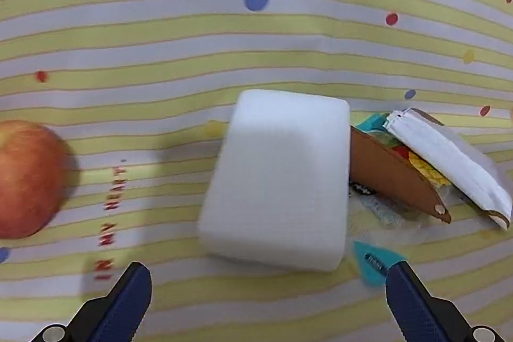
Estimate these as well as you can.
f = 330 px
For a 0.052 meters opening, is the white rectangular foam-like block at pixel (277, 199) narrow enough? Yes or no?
No.
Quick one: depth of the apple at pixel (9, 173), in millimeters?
I'd say 140 millimeters.
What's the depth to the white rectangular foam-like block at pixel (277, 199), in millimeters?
The camera is 155 millimeters from the white rectangular foam-like block at pixel (277, 199).
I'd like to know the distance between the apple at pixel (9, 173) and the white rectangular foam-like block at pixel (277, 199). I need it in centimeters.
About 14.9 centimeters, straight-line.
